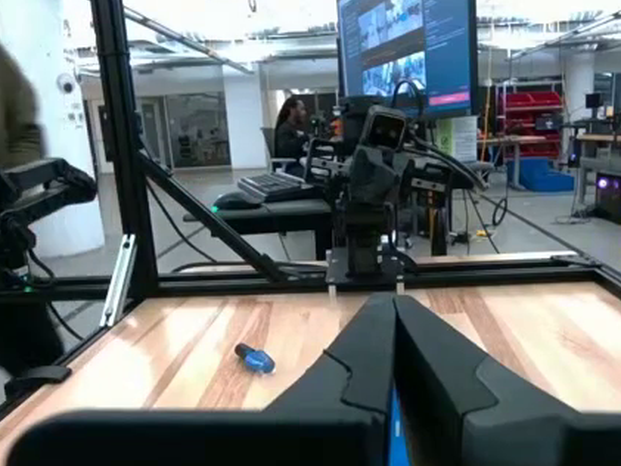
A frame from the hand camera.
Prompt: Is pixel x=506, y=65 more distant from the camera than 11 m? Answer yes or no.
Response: no

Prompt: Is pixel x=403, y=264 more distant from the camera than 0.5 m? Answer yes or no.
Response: yes

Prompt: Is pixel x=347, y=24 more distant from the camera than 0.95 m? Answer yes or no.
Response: yes

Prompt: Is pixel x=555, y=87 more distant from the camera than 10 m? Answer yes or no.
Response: no

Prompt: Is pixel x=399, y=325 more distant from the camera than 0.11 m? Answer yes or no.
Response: no

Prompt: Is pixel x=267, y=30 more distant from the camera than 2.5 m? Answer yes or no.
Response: yes

